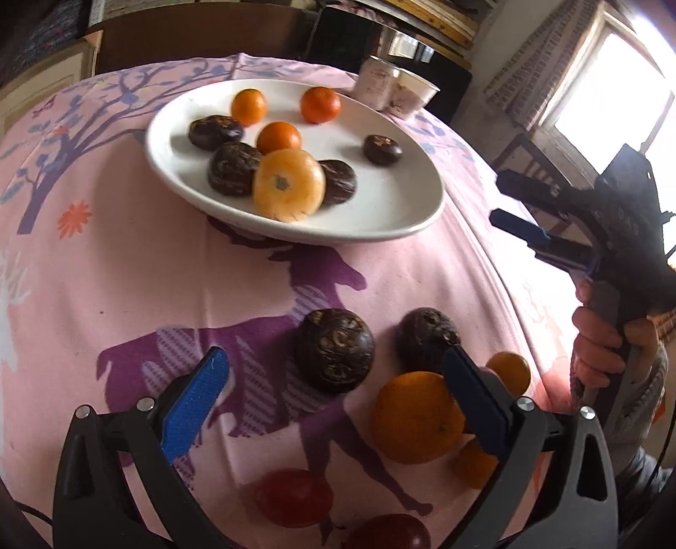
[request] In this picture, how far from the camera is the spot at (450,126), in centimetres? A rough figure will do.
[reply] 132 cm
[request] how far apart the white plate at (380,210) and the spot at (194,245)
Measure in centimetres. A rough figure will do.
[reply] 14 cm
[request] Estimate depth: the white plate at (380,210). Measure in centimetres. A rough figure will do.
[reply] 20 cm
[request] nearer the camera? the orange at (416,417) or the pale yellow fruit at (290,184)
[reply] The orange
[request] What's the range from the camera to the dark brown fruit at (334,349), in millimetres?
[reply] 109 mm
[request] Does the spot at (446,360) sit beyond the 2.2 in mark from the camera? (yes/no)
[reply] Yes
